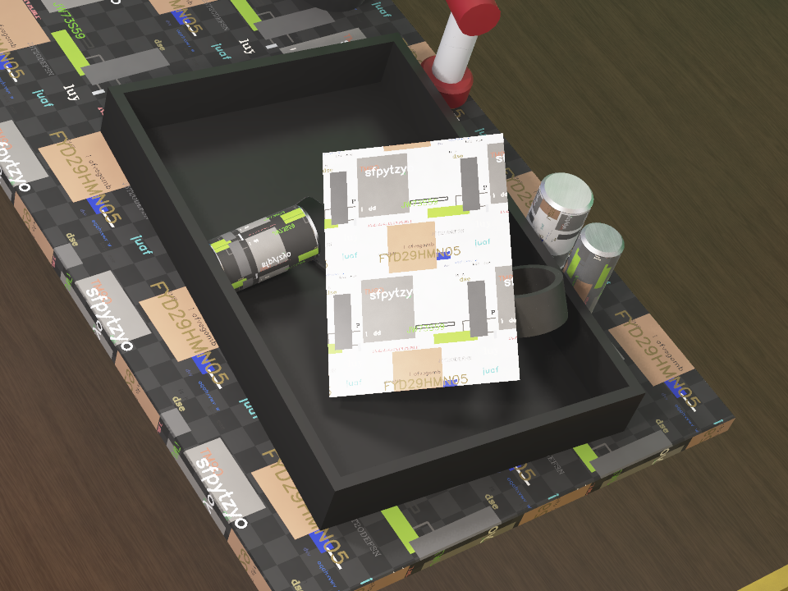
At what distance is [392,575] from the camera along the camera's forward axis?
1.94 m

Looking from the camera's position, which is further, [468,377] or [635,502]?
[635,502]

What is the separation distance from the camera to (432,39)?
3916 mm

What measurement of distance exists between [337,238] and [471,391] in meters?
0.23

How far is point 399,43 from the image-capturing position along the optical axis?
2350 millimetres

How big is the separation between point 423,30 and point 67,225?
1.92 m

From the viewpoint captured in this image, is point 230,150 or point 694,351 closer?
point 230,150

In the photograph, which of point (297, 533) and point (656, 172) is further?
point (656, 172)

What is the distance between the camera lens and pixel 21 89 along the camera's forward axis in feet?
7.37

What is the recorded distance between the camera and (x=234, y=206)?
2.20 metres

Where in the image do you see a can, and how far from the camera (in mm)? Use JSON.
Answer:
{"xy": [560, 213], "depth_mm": 2164}

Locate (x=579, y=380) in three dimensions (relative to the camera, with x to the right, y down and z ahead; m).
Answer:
(0.216, 0.099, 2.155)

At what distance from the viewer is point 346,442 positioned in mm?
2019

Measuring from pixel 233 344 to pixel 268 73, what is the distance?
0.41 metres

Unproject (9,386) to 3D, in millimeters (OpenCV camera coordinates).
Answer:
(-644, 152, 3096)

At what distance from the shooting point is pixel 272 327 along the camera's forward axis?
209.7 centimetres

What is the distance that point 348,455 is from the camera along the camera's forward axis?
200.8cm

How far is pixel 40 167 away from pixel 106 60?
0.21 m
